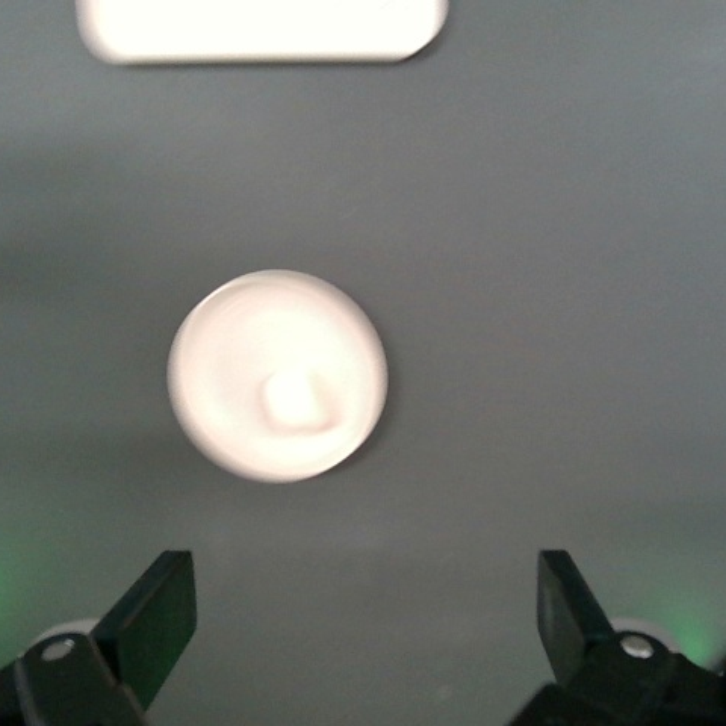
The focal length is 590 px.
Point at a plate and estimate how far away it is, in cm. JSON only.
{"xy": [232, 342], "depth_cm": 55.3}
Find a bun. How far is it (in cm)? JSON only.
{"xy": [294, 400], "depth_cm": 55.8}
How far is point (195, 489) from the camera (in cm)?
60.5
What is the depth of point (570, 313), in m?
0.540
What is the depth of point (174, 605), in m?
0.140
